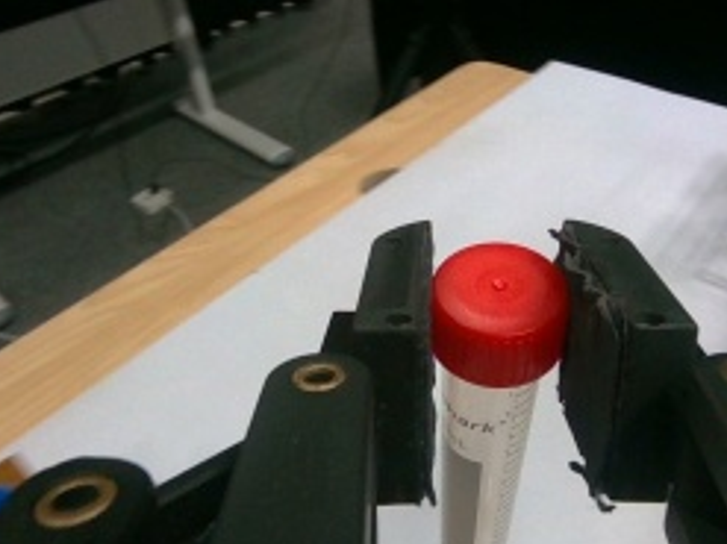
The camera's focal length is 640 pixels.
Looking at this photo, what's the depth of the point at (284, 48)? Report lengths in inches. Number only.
87.8
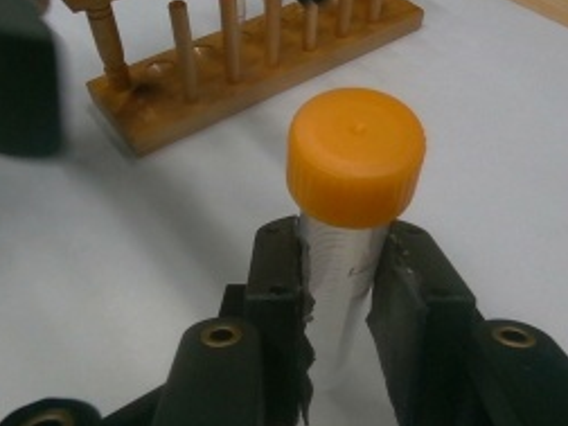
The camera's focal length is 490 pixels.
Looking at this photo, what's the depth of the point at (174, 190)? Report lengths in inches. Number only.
10.7
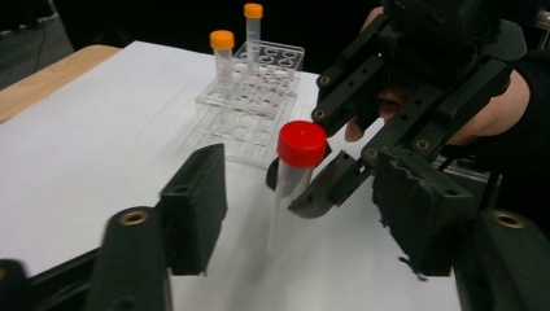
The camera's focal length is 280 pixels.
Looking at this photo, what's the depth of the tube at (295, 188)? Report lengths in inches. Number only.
5.3
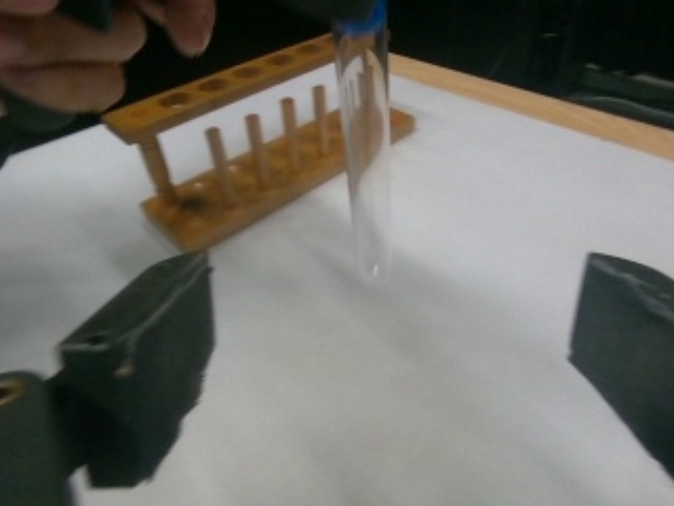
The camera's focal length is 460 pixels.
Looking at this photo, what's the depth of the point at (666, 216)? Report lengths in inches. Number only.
12.4
